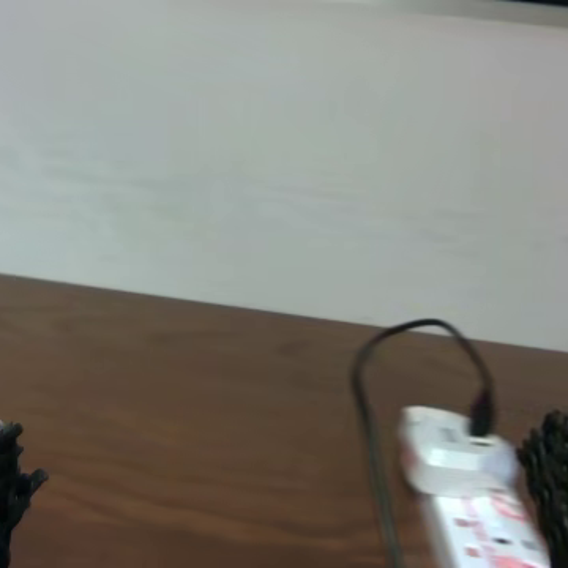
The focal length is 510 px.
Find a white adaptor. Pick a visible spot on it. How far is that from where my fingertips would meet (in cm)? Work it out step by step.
Where the fingertips would meet: at (262, 469), depth ≈ 9.5 cm
White adaptor: at (459, 466), depth ≈ 34.3 cm
Ahead = object depth - fingertip depth = 34.3 - 9.5 = 24.8 cm
Right of the fingertips ≈ 13.2 cm
Down from the fingertips ≈ 8.9 cm
Straight-line distance = √(ahead² + right² + down²) = √(24.8² + 13.2² + 8.9²) = 29.5 cm
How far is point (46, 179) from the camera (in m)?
0.600
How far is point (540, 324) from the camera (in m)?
0.624
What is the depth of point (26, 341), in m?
0.519
